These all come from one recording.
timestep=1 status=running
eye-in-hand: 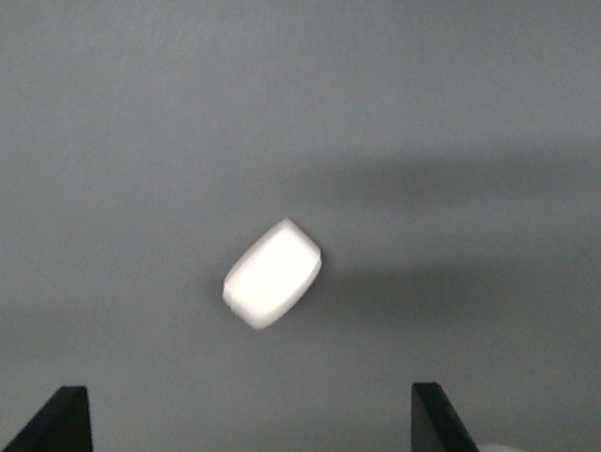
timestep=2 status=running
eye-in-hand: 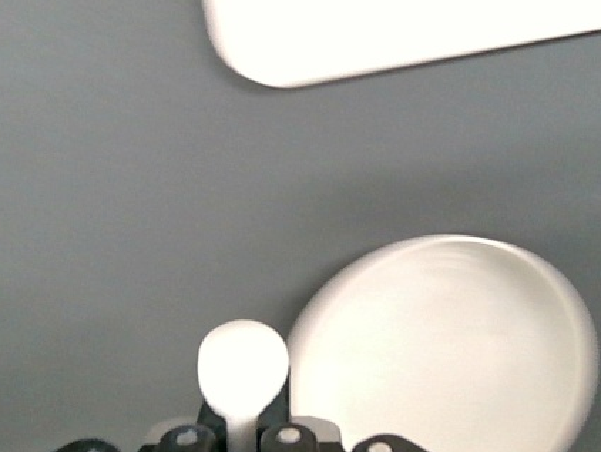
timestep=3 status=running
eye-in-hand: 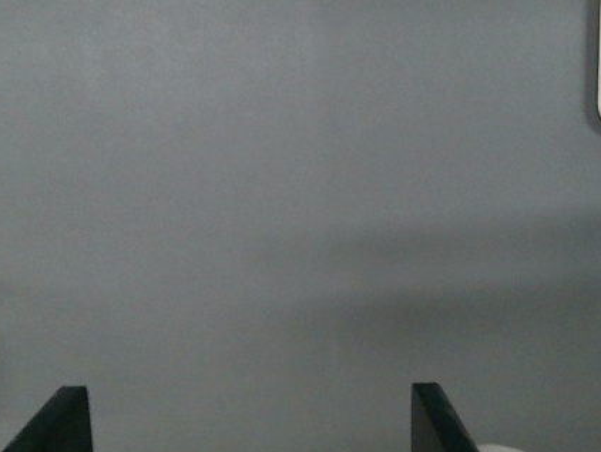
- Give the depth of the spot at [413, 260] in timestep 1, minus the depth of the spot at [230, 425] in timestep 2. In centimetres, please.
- 23.8 centimeters
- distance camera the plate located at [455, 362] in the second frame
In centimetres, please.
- 37.8 centimeters
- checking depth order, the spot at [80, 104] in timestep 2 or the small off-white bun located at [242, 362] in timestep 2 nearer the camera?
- the small off-white bun located at [242, 362] in timestep 2
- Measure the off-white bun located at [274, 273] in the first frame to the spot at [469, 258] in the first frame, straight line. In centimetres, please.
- 12.9 centimeters
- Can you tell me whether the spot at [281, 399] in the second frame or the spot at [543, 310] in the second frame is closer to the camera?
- the spot at [281, 399] in the second frame
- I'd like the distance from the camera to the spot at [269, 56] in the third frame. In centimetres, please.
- 51.0 centimeters
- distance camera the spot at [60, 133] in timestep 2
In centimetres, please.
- 31.2 centimeters
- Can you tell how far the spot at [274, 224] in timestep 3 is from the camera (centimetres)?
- 54.4 centimeters
